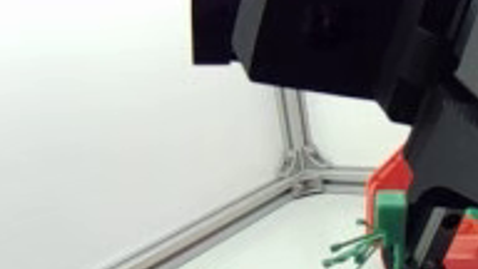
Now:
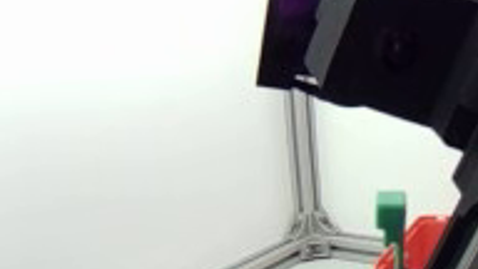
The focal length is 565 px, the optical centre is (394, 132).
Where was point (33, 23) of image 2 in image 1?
out of view
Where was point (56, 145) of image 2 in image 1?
[36, 92]
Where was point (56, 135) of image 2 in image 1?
[36, 81]
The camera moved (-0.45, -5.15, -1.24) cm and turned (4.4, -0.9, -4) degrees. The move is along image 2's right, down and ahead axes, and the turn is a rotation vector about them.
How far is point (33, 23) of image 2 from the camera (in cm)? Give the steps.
Same point in image 1: out of view, so can't triangulate
Depth: about 58.4 cm
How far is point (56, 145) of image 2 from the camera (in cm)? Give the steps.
Same point in image 1: (36, 92)
Lens distortion: too large to triangulate
Depth: about 62.3 cm
